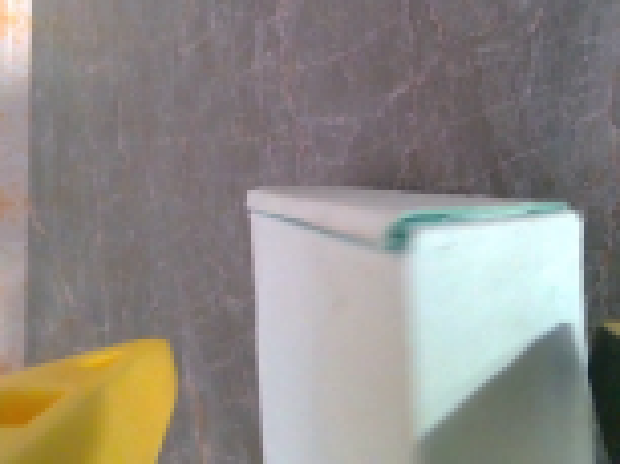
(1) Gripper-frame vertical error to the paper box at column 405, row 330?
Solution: It's 1.0 cm up.
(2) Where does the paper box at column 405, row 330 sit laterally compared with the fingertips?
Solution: From here, 0.4 cm right.
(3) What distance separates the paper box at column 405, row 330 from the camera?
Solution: Maybe 8.4 cm.
